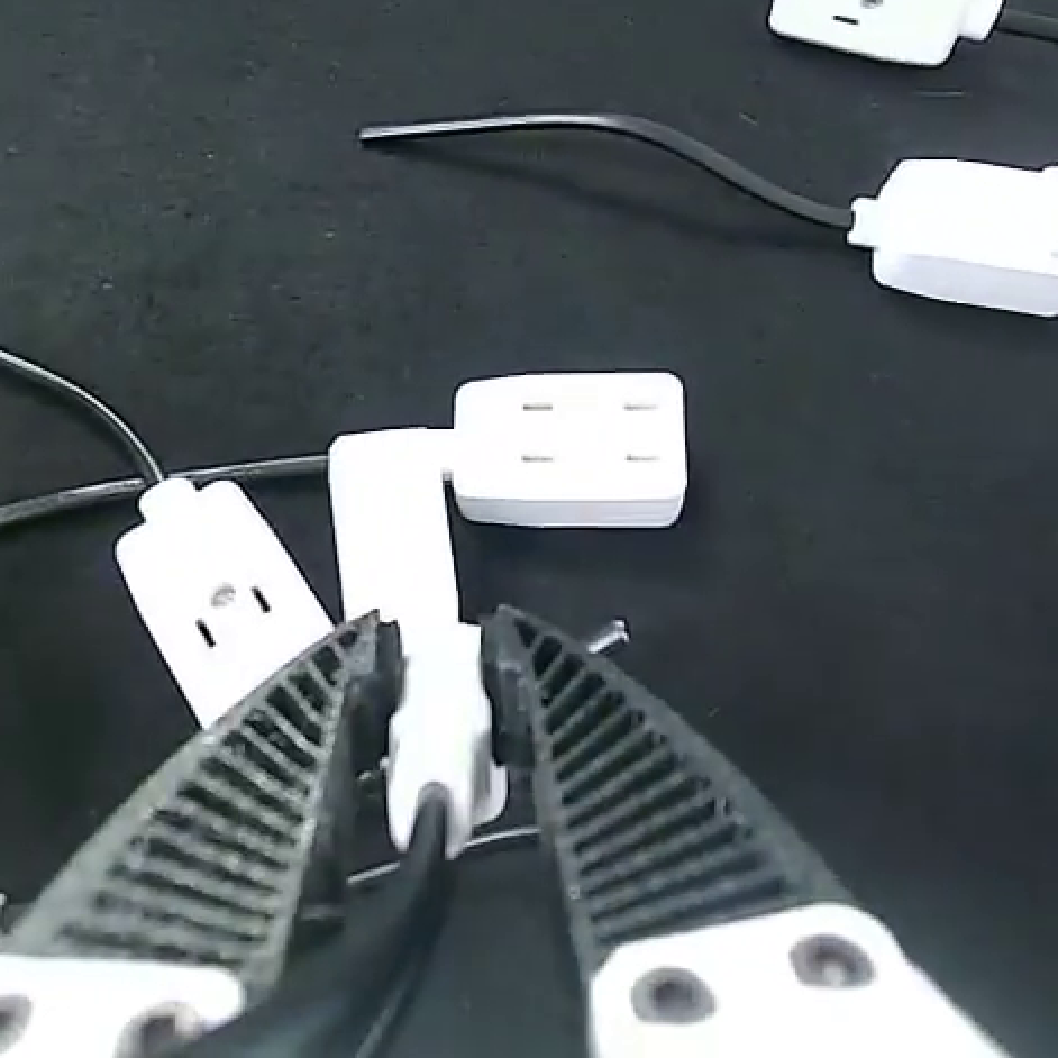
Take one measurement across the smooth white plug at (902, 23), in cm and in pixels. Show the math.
Real size ≈ 5.7 cm
Edge pixels: (769, 23), (993, 23)
Size in the image = 993 - 769 = 224 px
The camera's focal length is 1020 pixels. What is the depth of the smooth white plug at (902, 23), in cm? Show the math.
Depth = focal length · real size / size in the image = 1020 · 5.7 / 224 = 26.0 cm
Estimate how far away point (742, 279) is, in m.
0.25
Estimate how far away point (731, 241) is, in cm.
25.6
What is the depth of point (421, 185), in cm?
25.7
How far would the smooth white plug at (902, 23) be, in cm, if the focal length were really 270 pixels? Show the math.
Depth = focal length · real size / size in the image = 270 · 5.7 / 224 = 6.9 cm
